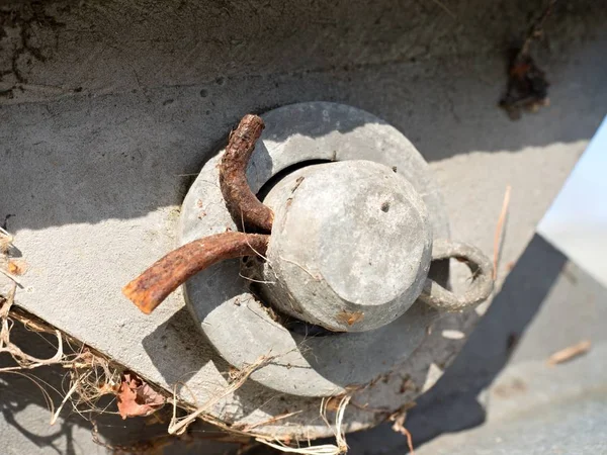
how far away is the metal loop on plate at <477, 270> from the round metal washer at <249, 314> Roughly 4.6 centimetres
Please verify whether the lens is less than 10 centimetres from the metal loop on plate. No
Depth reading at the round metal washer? Roughly 19.3 centimetres
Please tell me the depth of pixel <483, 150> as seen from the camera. Roughly 23.2 centimetres
